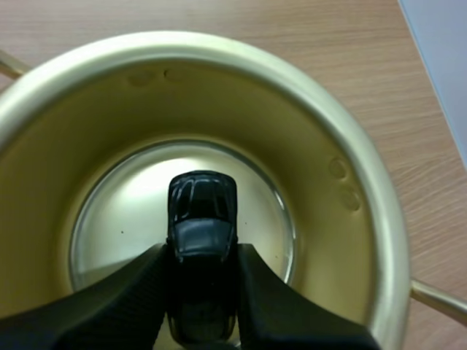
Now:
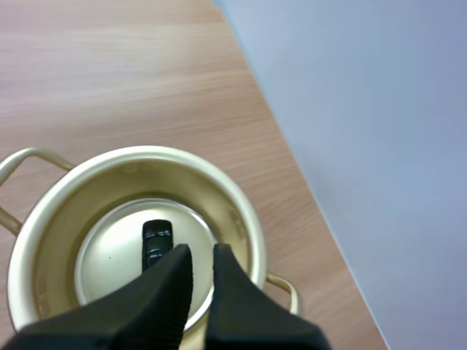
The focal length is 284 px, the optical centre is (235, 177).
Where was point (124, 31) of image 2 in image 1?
out of view
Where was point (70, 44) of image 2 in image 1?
out of view
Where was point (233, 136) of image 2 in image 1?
[348, 58]
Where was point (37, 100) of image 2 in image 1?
out of view
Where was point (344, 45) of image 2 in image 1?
out of view
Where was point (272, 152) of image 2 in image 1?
[406, 90]
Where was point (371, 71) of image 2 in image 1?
out of view
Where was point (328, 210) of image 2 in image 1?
out of view
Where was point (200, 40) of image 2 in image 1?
out of view
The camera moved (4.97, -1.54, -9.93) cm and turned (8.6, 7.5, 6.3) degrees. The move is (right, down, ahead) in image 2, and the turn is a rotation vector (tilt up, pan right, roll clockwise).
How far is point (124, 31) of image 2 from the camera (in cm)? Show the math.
In image 1: out of view, so can't triangulate
Depth by eye ≈ 34.9 cm
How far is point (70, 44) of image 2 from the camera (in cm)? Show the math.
In image 1: out of view, so can't triangulate
Depth by eye ≈ 32.2 cm
